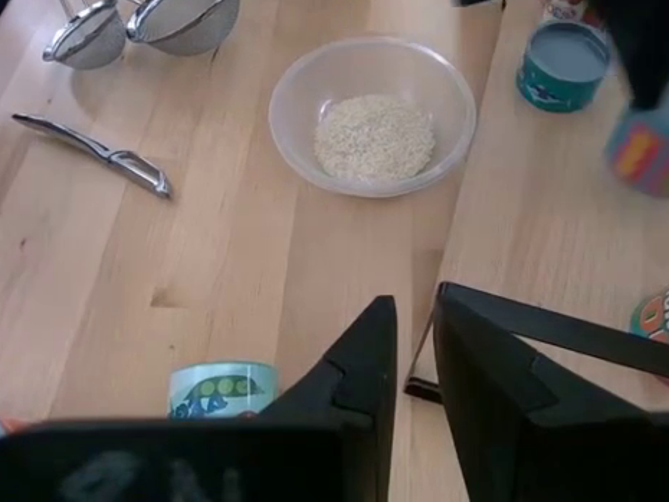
Question: To make more packing room between the gripper and the strainers, which direction should the strainers be pushed, as seen from the camera, left or right?
A) right
B) left
Answer: B) left

Question: Taking x to grow rightward, would the offset dx = x_object - x_centre for the peeler be negative or positive?
A) negative
B) positive
Answer: A) negative

Question: Moving the strainers which way, right or left, would make it more off-centre in the picture?
A) left
B) right
Answer: A) left

Question: If the peeler were pushed directly toward the centre of the photo, which way would it move in the image, right or left?
A) right
B) left
Answer: A) right

